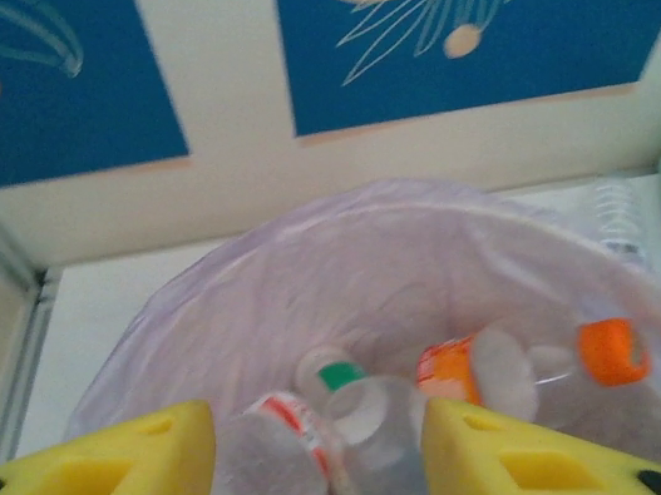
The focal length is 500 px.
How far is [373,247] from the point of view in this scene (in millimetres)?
271

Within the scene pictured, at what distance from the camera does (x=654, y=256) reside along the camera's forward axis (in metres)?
0.589

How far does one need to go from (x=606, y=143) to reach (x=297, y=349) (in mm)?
563

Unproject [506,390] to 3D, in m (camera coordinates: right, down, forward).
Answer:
(0.094, 0.076, 0.267)

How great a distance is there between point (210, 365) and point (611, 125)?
61.7cm

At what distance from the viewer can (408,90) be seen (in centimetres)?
55.5

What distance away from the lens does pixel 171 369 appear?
0.227 metres

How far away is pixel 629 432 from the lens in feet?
0.786

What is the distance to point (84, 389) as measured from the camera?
0.530 m

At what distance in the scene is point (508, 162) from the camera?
2.181 feet

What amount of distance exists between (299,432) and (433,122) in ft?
1.517

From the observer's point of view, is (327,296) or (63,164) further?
(63,164)

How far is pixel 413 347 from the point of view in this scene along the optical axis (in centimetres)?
33.7

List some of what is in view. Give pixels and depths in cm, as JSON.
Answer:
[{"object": "bin", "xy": [409, 211], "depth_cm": 25.5}]

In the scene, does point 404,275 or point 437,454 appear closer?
point 437,454

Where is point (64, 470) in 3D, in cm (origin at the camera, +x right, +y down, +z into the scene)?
(-3.8, 3.2, 6.8)

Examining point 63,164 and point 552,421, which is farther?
point 63,164

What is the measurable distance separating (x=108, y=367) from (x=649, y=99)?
2.246 ft
